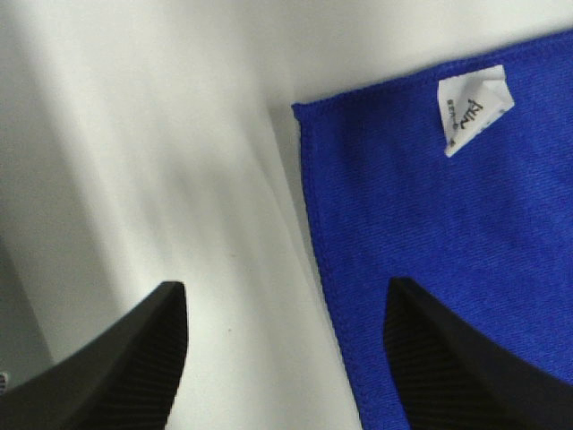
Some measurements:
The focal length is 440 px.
(1) distance from camera to pixel [332, 176]?
Solution: It's 17.5 cm away.
(2) What's nearer the camera in this picture, pixel [482, 404] or pixel [33, 295]?
Solution: Pixel [482, 404] is nearer the lens.
(3) If I'm looking through this camera, how far away is pixel [305, 361]?
Solution: Somewhere near 18.9 cm.
